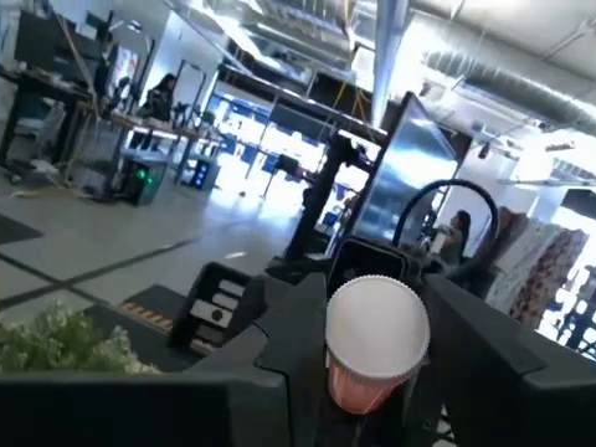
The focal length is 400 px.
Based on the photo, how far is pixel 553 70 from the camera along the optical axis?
323.5 centimetres

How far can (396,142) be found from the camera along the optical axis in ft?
3.157

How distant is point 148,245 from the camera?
143.69 inches

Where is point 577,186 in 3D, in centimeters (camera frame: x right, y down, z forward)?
(319.9, -42.0, 429.7)

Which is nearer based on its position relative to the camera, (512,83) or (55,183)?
(512,83)

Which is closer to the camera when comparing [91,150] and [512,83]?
[512,83]

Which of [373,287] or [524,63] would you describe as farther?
[524,63]

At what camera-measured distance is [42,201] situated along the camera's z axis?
3.671 meters

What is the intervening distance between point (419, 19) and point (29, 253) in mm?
3535

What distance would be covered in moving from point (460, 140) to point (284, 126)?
2.219 metres

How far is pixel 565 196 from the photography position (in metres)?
4.466

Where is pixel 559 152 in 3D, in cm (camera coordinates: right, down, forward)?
(291.9, -80.0, 422.5)

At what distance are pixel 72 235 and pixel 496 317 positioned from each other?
364.0 cm

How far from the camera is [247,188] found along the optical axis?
17.489ft

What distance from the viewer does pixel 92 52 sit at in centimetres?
376.0

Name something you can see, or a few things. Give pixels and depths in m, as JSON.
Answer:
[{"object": "white cap", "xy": [378, 325], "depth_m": 0.091}]

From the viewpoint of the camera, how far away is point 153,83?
4625 millimetres

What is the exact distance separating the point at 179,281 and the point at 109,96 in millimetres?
2026
